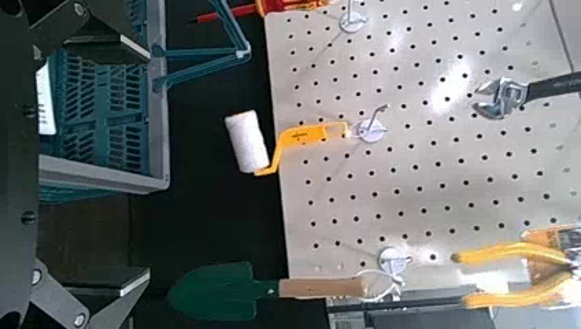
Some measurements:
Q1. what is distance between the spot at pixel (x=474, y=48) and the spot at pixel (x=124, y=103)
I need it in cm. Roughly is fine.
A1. Roughly 47 centimeters.

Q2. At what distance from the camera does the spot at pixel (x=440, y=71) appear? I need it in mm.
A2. Roughly 408 millimeters.

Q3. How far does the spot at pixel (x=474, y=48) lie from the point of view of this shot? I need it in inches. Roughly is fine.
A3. Roughly 16 inches.

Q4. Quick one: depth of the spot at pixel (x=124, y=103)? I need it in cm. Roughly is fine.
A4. Roughly 36 centimeters.

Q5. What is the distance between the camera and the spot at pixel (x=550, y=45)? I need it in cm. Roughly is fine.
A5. Roughly 39 centimeters.

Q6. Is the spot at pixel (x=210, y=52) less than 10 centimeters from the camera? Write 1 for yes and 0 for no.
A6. 0

